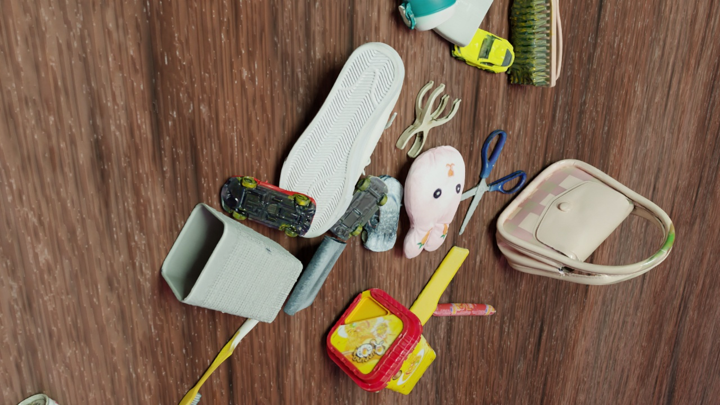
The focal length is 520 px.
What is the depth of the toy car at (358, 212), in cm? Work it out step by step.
Endpoints: (382, 180), (334, 235)
Real size: about 9.3 cm
Apparent size = sqrt((382 - 334)^2 + (235 - 180)^2) = 73 px
Distance from the camera = focal length * real size / apparent size = 520 * 9.3 / 73 = 66.2 cm
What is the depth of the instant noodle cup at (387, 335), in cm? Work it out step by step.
Endpoints: (340, 316), (420, 377)
Real size: about 13.9 cm
Apparent size = sqrt((420 - 340)^2 + (377 - 316)^2) = 101 px
Distance from the camera = focal length * real size / apparent size = 520 * 13.9 / 101 = 71.6 cm
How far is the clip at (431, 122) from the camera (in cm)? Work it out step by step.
Endpoints: (445, 94), (396, 147)
Real size: about 9.6 cm
Apparent size = sqrt((445 - 396)^2 + (147 - 94)^2) = 72 px
Distance from the camera = focal length * real size / apparent size = 520 * 9.6 / 72 = 69.3 cm
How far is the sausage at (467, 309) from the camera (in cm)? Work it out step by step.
Endpoints: (434, 310), (495, 310)
Real size: about 9.8 cm
Apparent size = 495 - 434 = 61 px
Distance from the camera = focal length * real size / apparent size = 520 * 9.8 / 61 = 83.5 cm
